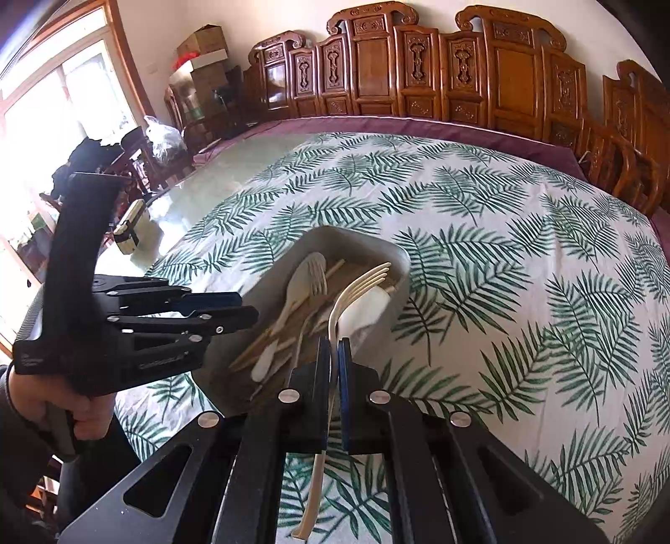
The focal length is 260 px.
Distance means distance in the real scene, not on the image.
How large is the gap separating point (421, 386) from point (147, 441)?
0.990ft

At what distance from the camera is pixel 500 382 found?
0.180m

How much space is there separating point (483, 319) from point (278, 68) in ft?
5.976

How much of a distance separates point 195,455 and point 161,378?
0.070 metres

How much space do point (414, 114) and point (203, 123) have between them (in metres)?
1.367

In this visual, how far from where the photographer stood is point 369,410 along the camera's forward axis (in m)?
0.076

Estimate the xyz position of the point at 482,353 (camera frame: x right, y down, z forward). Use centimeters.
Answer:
(13.7, 6.6, 20.3)

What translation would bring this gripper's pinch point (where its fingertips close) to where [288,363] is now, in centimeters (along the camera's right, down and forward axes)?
(-4.4, 4.0, 10.7)

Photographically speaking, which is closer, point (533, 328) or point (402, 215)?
point (533, 328)

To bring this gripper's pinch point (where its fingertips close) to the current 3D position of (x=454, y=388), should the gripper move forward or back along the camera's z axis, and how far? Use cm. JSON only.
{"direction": "forward", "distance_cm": 6.1}

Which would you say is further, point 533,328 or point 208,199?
point 208,199

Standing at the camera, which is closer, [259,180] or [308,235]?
[308,235]

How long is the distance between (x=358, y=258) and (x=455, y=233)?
0.138 meters

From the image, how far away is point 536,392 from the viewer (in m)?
0.162

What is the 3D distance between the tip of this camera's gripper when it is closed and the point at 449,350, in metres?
0.137

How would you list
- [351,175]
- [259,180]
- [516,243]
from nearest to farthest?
[516,243]
[351,175]
[259,180]

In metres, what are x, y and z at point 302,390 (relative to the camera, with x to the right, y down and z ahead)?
(-0.011, 0.039, 0.087)

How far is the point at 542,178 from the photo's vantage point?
358mm

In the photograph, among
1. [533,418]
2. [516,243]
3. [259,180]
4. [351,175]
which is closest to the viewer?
[533,418]

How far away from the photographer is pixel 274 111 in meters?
1.448

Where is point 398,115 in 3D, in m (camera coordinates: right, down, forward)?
(0.325, -0.832, 1.059)

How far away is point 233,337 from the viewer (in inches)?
9.11

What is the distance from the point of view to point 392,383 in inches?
8.15

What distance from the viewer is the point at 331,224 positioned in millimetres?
365

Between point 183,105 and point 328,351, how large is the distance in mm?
2093

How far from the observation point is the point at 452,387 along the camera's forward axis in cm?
19.1

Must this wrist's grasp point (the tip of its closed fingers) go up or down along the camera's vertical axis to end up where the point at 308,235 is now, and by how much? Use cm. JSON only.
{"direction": "up", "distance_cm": 8.7}
